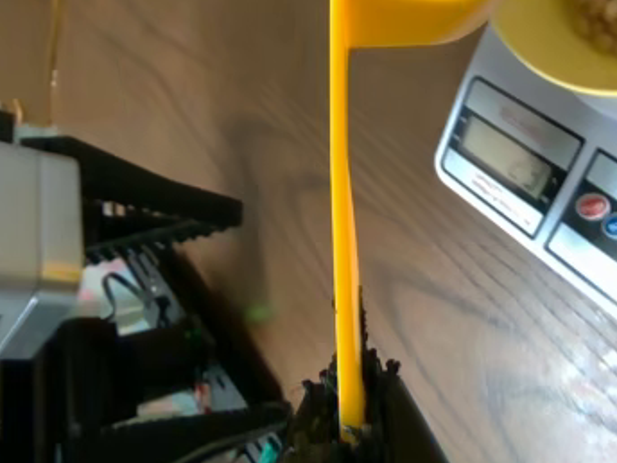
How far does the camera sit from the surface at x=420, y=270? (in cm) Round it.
Roughly 35 centimetres.
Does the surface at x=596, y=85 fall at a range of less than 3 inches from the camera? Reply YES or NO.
NO
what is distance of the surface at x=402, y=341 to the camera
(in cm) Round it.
The camera is 37 centimetres from the surface at x=402, y=341.
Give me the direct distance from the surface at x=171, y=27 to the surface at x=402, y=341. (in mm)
approx 388 millimetres
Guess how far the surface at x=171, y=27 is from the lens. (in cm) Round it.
Roughly 57 centimetres from the viewpoint.
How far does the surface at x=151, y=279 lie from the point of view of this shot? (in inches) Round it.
About 23 inches from the camera.
